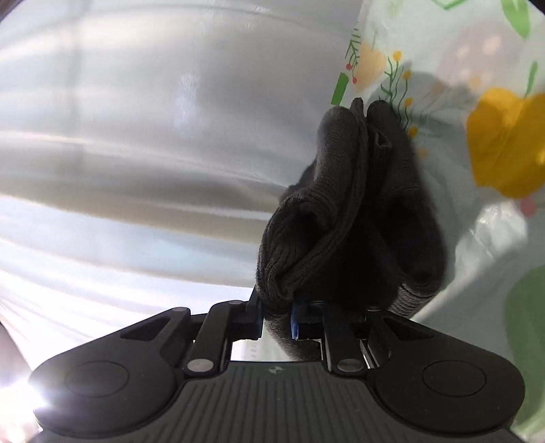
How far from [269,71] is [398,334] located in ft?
1.39

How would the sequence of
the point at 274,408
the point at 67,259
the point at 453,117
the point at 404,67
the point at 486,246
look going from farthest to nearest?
the point at 67,259, the point at 404,67, the point at 453,117, the point at 486,246, the point at 274,408

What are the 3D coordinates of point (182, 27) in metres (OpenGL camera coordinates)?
(-0.152, 0.333, -0.293)

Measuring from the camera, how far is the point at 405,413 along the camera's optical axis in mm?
37

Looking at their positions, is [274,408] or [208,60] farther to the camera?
[208,60]

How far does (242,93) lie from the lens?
38.8 cm

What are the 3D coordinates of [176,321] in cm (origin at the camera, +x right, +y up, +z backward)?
(-3.4, -3.1, -7.9)

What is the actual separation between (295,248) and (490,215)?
0.344 ft

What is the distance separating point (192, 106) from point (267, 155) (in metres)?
0.17

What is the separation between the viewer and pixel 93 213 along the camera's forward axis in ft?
1.49

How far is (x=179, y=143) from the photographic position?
0.43 metres

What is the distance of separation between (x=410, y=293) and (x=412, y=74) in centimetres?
17.9

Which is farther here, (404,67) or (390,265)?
(404,67)

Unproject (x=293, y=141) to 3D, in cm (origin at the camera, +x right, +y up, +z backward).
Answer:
(3.3, 16.7, -45.2)

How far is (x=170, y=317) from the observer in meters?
0.08

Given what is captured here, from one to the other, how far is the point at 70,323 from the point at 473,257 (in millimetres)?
1153

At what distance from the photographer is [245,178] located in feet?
1.63

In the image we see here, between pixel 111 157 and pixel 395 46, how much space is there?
1.694 feet

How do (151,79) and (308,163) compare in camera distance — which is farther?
(308,163)

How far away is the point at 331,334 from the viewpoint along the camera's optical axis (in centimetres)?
7.3

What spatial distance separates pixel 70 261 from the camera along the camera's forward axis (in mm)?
553

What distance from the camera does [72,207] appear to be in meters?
0.43

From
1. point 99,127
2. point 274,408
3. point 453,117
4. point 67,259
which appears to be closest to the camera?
point 274,408
